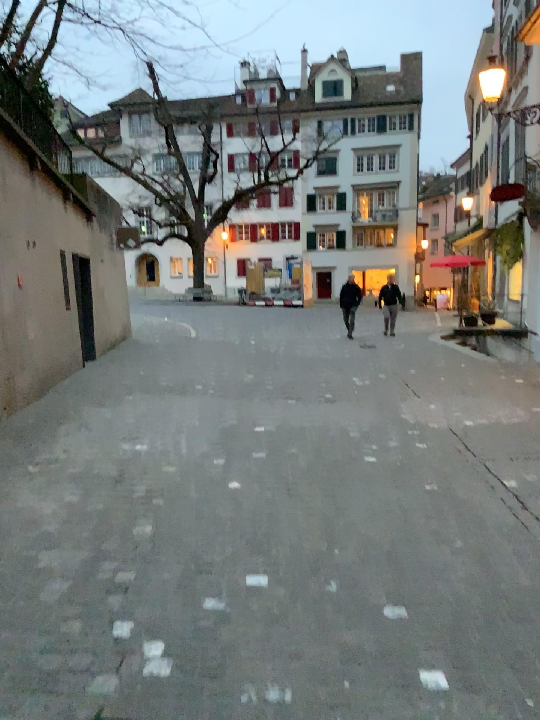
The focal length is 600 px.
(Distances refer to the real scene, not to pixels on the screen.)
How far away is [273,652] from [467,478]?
101 inches

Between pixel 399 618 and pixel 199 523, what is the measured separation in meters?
1.35

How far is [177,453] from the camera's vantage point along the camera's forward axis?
4852mm

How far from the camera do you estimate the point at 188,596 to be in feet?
8.56

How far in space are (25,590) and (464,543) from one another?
2217mm

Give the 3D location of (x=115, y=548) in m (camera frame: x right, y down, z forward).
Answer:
(-0.79, 1.01, 3.08)

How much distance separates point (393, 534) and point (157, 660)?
5.28 feet

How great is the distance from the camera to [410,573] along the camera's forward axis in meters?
2.87

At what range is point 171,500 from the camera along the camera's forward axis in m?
3.78

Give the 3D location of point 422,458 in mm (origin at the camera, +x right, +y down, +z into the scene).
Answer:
(1232, 856, 4805)

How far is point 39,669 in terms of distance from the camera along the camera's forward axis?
2102 millimetres

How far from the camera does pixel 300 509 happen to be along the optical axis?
145 inches

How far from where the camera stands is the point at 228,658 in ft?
7.13

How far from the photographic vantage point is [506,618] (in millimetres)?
2486

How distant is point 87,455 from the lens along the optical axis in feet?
15.6

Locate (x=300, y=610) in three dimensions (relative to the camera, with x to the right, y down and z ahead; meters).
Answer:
(0.14, 1.09, 2.52)
